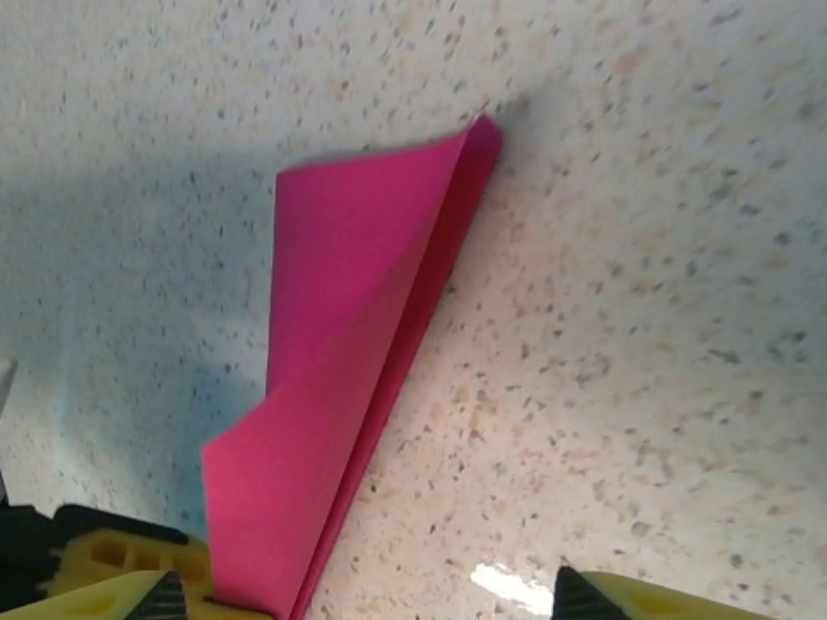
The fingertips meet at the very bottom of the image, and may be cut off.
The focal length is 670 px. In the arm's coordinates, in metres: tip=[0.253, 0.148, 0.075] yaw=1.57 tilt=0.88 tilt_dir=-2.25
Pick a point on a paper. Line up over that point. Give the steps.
Paper: at (370, 228)
Where the gripper would land: (591, 527)
Offset right in the picture ≈ -0.059 m
Offset up in the picture ≈ 0.073 m
Picture right, in the arm's axes = (cos(yaw), sin(yaw)) = (cos(1.57), sin(1.57)) = (0.001, 1.000)
Picture up, in the arm's axes = (-sin(yaw), cos(yaw)) = (-1.000, 0.001)
Move = offset right × picture right + offset up × picture up = -0.059 × (0.001, 1.000) + 0.073 × (-1.000, 0.001) = (-0.073, -0.059) m
New position = tip + move = (0.253, 0.148) + (-0.073, -0.059) = (0.180, 0.089) m
Length of the move = √((-0.073)² + (-0.059)²) = 0.094 m
Lined up already (within 0.02 m)? 0.094 ≥ 0.02, so no
